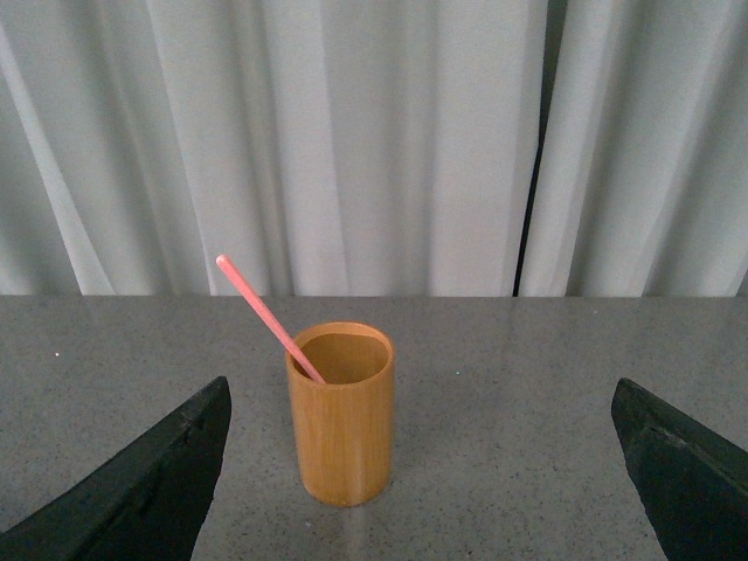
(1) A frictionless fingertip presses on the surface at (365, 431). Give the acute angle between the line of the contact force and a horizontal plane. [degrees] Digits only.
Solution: 0
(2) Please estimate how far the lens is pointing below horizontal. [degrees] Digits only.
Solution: 29
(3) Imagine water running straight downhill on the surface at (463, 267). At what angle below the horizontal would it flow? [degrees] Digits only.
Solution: 86
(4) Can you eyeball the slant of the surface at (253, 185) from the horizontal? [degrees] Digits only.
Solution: 89
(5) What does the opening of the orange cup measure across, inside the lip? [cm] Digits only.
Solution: 7.3
